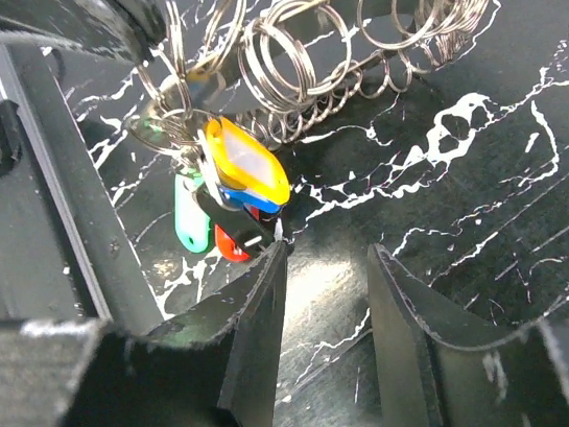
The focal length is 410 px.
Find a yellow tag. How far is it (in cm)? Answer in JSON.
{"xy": [246, 165], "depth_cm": 15.8}
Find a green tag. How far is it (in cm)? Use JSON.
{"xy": [191, 221], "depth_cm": 21.7}
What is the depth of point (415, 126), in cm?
21.1
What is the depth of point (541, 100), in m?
0.195
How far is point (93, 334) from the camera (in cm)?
3.5
